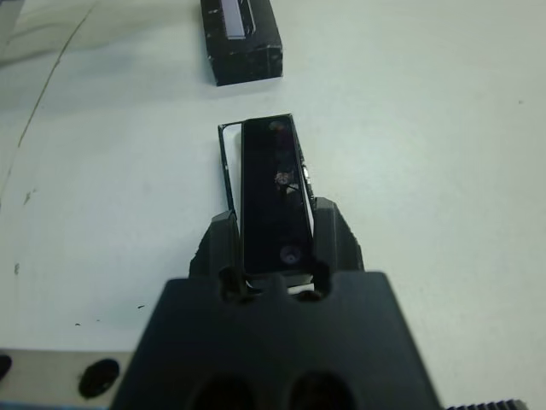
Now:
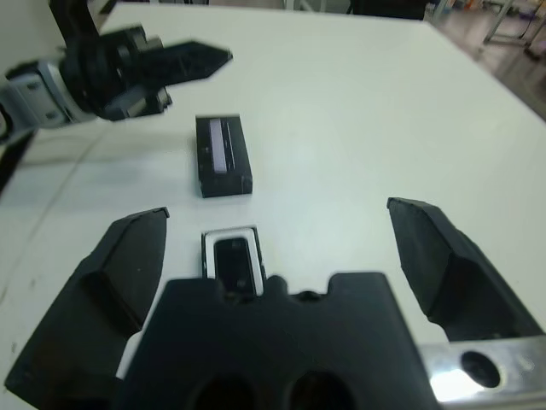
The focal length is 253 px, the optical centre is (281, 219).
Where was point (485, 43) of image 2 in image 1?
out of view
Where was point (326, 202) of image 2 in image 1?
[386, 83]
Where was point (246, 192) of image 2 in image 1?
[274, 75]
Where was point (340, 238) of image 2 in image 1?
[407, 131]
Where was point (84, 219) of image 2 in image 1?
[75, 120]
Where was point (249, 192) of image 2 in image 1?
[279, 75]
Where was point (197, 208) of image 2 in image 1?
[210, 99]
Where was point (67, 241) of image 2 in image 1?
[60, 146]
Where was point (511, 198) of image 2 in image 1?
out of view
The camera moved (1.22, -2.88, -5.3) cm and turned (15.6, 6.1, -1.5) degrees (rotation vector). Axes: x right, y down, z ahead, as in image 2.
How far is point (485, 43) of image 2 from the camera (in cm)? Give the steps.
In image 1: out of view, so can't triangulate
Estimated depth: about 276.7 cm
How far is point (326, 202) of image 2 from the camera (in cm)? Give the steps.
In image 1: (386, 83)
Lens distortion: small
Without the rotation = (386, 83) rotated by (-15.6, -6.1, 1.5) degrees = (350, 167)
Disparity in y = 167 - 202 = -35 px
Pixels from centre = 167 - 219 = -52 px
Depth = (focal length * move down - pixels from centre * move ahead) / disparity = (253 * (-2.88) - (-52) * (-5.3)) / (-35) = (-728.64 - 275.6) / (-35) = -1004.24 / (-35) = 28.7 cm
